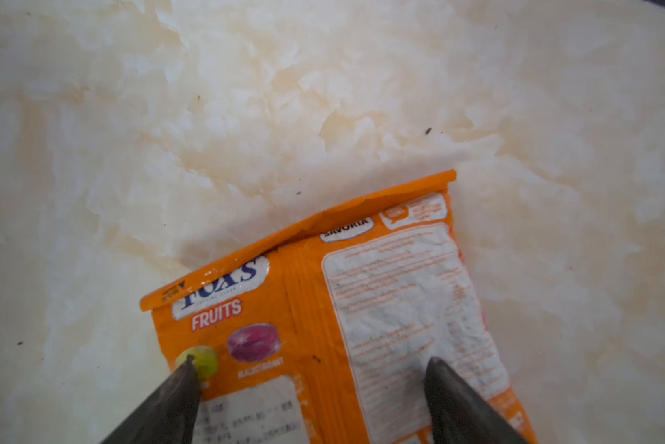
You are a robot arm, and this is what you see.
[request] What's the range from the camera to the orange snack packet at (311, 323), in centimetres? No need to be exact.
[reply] 9 centimetres
